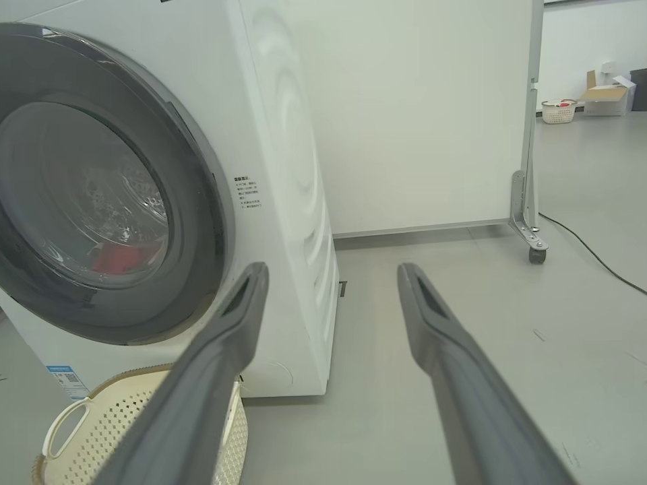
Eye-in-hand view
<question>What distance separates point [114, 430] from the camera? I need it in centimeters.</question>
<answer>About 56.0 cm</answer>
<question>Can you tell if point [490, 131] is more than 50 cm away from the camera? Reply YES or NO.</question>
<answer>YES</answer>
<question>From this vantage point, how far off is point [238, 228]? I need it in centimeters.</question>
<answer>About 47.7 cm</answer>
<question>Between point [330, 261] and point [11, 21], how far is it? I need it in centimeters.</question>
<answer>About 69.0 cm</answer>
